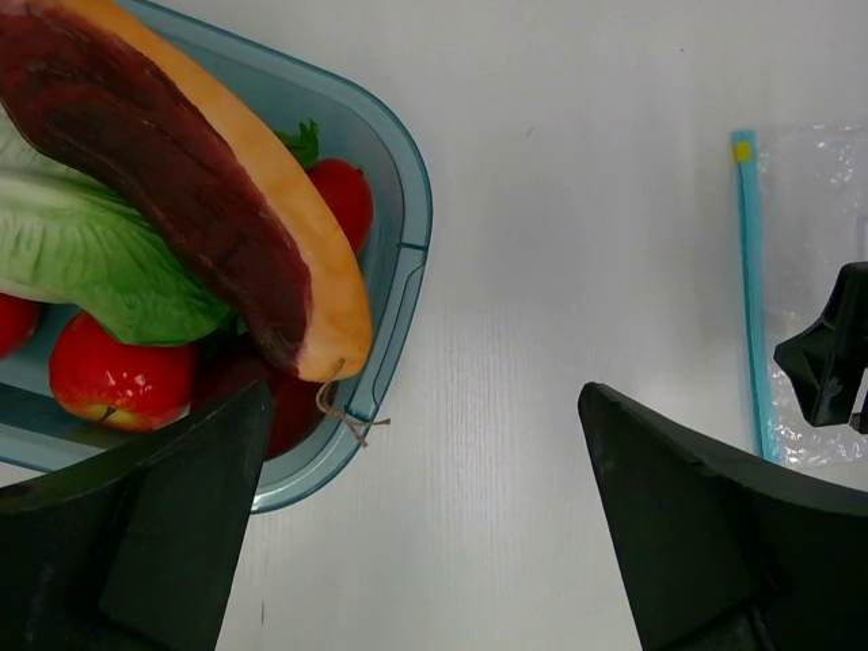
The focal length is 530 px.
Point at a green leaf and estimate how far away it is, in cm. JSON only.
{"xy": [76, 244], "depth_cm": 25.3}
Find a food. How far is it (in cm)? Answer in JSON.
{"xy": [118, 385], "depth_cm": 27.8}
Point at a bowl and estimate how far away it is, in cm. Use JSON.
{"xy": [288, 91], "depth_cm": 29.2}
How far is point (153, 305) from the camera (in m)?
0.26
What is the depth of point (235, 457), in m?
0.12
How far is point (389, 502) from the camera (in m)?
0.38
